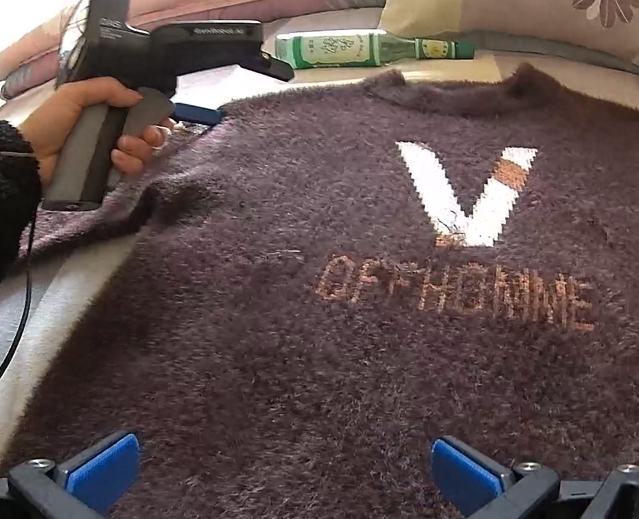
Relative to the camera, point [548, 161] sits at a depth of 29.6 centimetres.
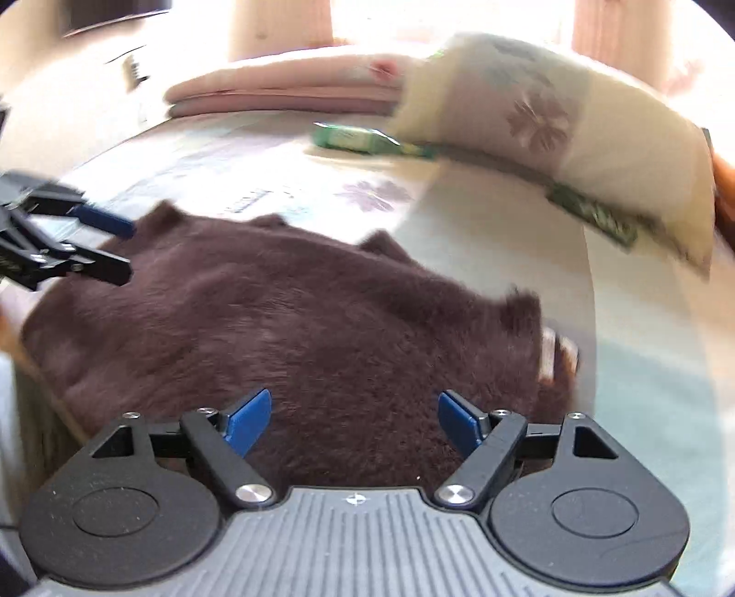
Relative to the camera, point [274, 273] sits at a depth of 26.6 centimetres.
